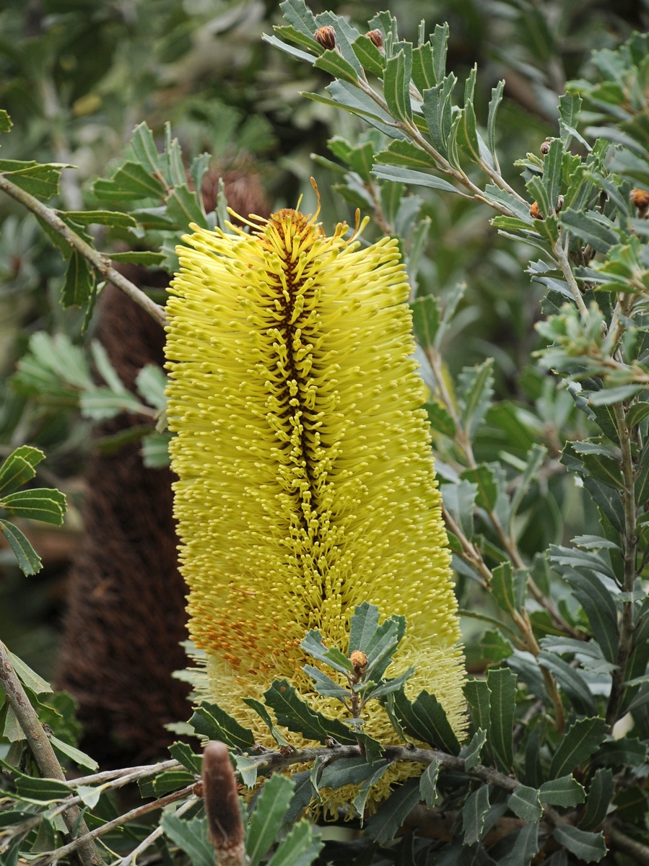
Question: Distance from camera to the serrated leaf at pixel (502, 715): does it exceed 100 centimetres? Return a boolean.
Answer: False

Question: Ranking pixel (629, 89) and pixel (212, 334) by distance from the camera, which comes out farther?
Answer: Pixel (212, 334).

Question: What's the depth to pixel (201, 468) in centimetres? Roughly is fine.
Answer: 44 centimetres.

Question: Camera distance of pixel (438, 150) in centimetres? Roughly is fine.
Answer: 44 centimetres.

